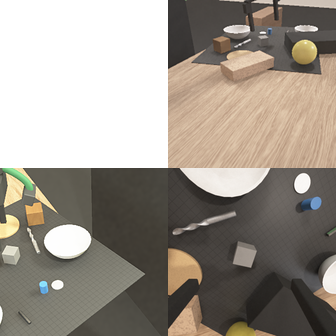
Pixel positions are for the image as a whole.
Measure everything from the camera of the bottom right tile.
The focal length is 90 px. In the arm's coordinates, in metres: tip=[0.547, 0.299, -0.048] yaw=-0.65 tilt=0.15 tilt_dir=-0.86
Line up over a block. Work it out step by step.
Block: pixel (244, 254)
Where the gripper would land: (243, 264)
Error right in the picture ≈ 0.003 m
Error up in the picture ≈ 0.016 m
Picture right, in the arm's axes = (cos(yaw), sin(yaw)) = (cos(-0.65), sin(-0.65)) = (0.796, -0.605)
Picture up, in the arm's axes = (-sin(yaw), cos(yaw)) = (0.605, 0.796)
Move = error right × picture right + error up × picture up = 0.003 × (0.796, -0.605) + 0.016 × (0.605, 0.796) = (0.012, 0.011) m
New position = tip + move = (0.547, 0.299) + (0.012, 0.011) = (0.559, 0.310) m
Length of the move = √(0.012² + 0.011²) = 0.016 m
Already lined up (within 0.02 m)? 0.016 < 0.02, so yes
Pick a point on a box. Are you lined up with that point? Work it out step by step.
Box: pixel (280, 310)
Where the gripper would land: (243, 264)
Error right in the picture ≈ 0.060 m
Error up in the picture ≈ -0.087 m
Picture right, in the arm's axes = (cos(yaw), sin(yaw)) = (cos(-0.65), sin(-0.65)) = (0.796, -0.605)
Picture up, in the arm's axes = (-sin(yaw), cos(yaw)) = (0.605, 0.796)
Move = error right × picture right + error up × picture up = 0.060 × (0.796, -0.605) + (-0.087) × (0.605, 0.796) = (-0.005, -0.106) m
New position = tip + move = (0.547, 0.299) + (-0.005, -0.106) = (0.542, 0.193) m
Length of the move = √((-0.005)² + (-0.106)²) = 0.106 m
Lined up (within 0.02 m)? 0.106 ≥ 0.02, so no
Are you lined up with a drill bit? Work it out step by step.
Drill bit: pixel (206, 222)
Where the gripper would land: (243, 264)
Error right in the picture ≈ -0.049 m
Error up in the picture ≈ 0.061 m
Picture right, in the arm's axes = (cos(yaw), sin(yaw)) = (cos(-0.65), sin(-0.65)) = (0.796, -0.605)
Picture up, in the arm's axes = (-sin(yaw), cos(yaw)) = (0.605, 0.796)
Move = error right × picture right + error up × picture up = -0.049 × (0.796, -0.605) + 0.061 × (0.605, 0.796) = (-0.002, 0.078) m
New position = tip + move = (0.547, 0.299) + (-0.002, 0.078) = (0.545, 0.377) m
Length of the move = √((-0.002)² + 0.078²) = 0.078 m
Lined up (within 0.02 m)? 0.078 ≥ 0.02, so no
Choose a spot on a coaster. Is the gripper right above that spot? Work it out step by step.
Coaster: pixel (181, 269)
Where the gripper would land: (243, 264)
Error right in the picture ≈ -0.102 m
Error up in the picture ≈ -0.013 m
Picture right, in the arm's axes = (cos(yaw), sin(yaw)) = (cos(-0.65), sin(-0.65)) = (0.796, -0.605)
Picture up, in the arm's axes = (-sin(yaw), cos(yaw)) = (0.605, 0.796)
Move = error right × picture right + error up × picture up = -0.102 × (0.796, -0.605) + (-0.013) × (0.605, 0.796) = (-0.089, 0.051) m
New position = tip + move = (0.547, 0.299) + (-0.089, 0.051) = (0.458, 0.350) m
Length of the move = √((-0.089)² + 0.051²) = 0.103 m
Lined up (within 0.02 m)? 0.103 ≥ 0.02, so no
